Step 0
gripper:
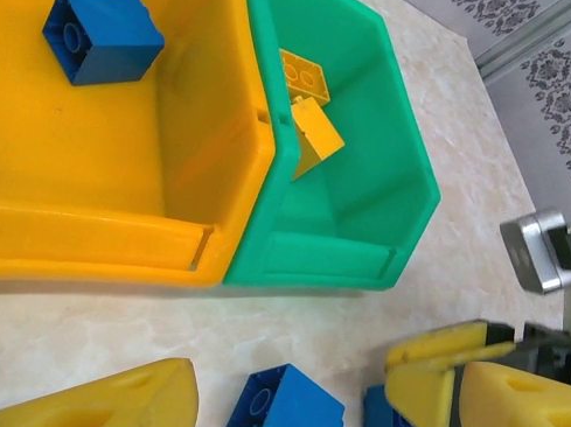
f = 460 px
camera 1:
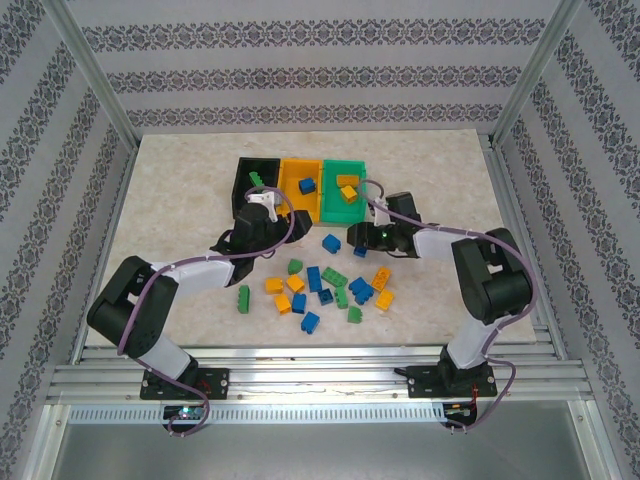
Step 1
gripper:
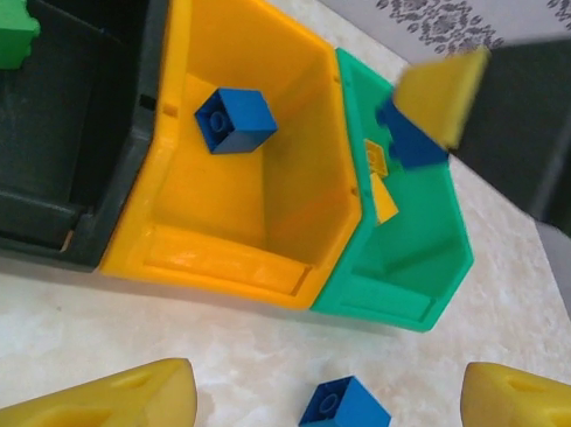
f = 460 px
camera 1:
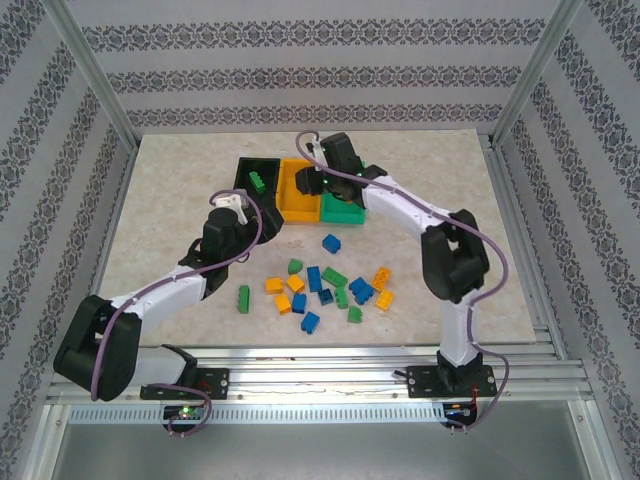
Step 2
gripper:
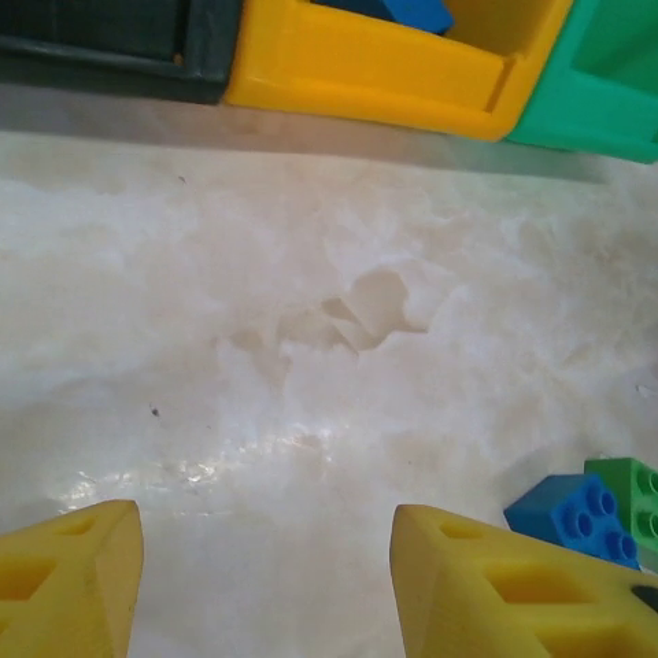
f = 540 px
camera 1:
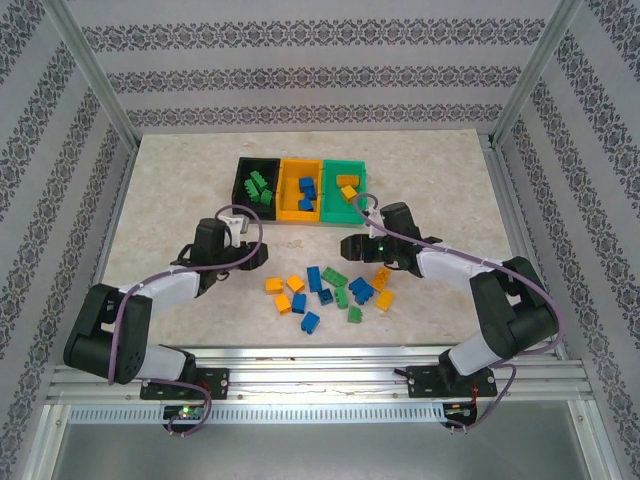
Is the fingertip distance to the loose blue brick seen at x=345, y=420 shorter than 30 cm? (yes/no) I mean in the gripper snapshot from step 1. Yes.
